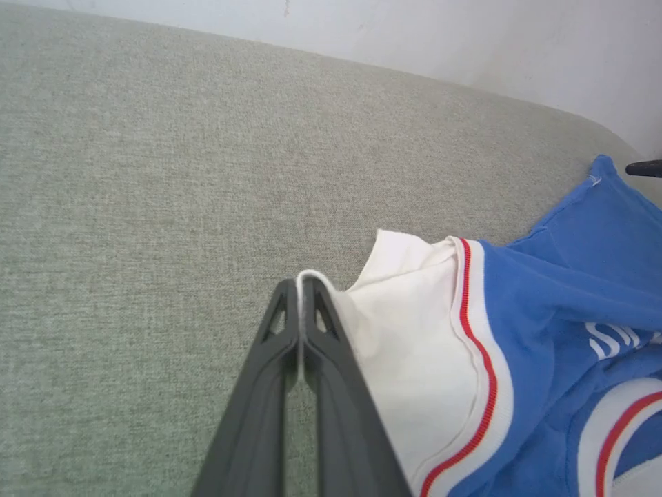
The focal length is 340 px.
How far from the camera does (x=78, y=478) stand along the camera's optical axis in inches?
4.14

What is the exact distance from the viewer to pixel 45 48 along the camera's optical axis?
0.220 m

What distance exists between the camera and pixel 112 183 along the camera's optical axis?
0.530ft

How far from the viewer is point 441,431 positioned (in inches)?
5.24

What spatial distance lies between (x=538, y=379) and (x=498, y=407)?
0.083 feet

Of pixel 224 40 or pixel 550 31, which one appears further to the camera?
pixel 550 31

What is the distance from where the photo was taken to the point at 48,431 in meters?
0.107

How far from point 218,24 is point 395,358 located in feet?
1.550

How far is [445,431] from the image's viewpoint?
133 millimetres

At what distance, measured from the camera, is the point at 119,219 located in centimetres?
15.2

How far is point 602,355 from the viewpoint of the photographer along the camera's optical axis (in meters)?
0.176

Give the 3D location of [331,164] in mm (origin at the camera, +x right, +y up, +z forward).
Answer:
(0, 54, 221)

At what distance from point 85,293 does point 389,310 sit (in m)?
0.126

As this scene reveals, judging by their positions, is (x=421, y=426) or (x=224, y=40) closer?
(x=421, y=426)

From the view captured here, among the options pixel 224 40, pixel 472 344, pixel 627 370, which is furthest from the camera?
pixel 224 40

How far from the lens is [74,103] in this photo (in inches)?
7.41

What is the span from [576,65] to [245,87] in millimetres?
642

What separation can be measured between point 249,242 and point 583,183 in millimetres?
308

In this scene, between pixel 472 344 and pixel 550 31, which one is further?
pixel 550 31

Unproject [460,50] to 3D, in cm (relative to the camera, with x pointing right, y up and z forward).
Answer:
(20.2, 31.0, 53.1)

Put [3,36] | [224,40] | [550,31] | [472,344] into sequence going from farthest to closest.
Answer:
1. [550,31]
2. [224,40]
3. [3,36]
4. [472,344]

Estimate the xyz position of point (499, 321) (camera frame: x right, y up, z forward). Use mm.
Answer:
(77, -33, 162)

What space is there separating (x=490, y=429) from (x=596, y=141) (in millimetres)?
420
